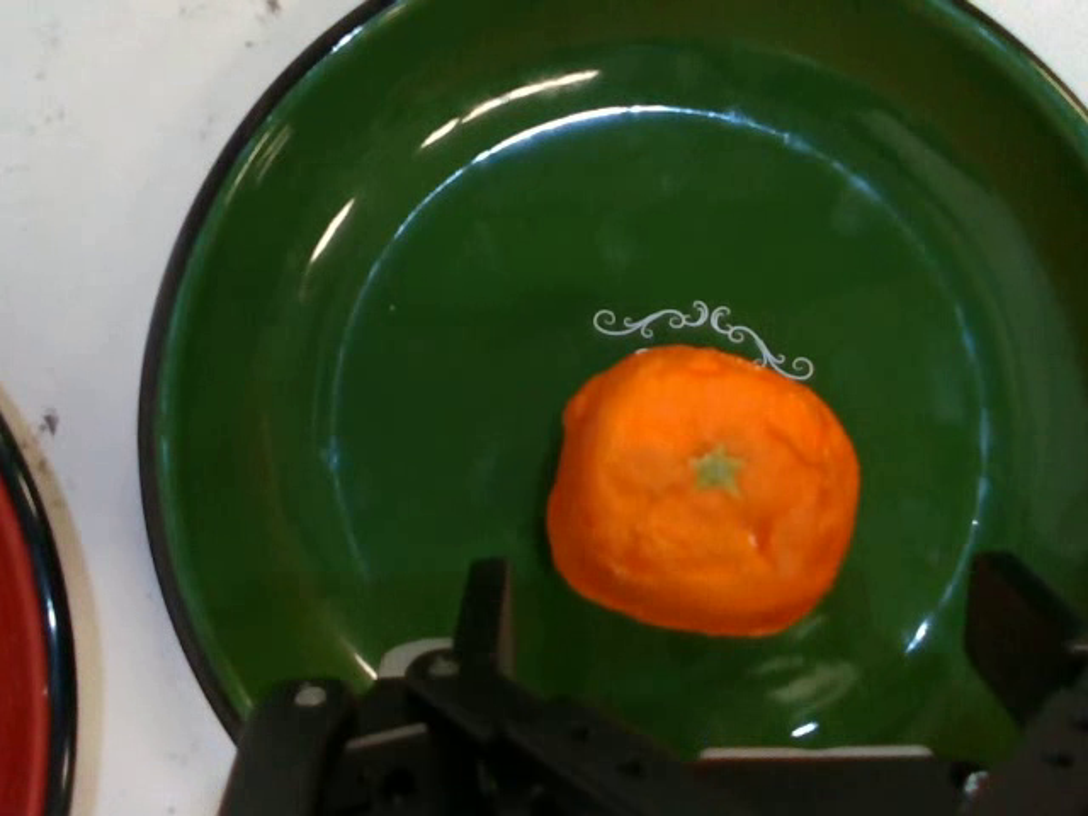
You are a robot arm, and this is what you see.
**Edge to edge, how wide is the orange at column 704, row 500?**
6.0 centimeters

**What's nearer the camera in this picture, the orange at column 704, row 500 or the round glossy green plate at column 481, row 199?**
the orange

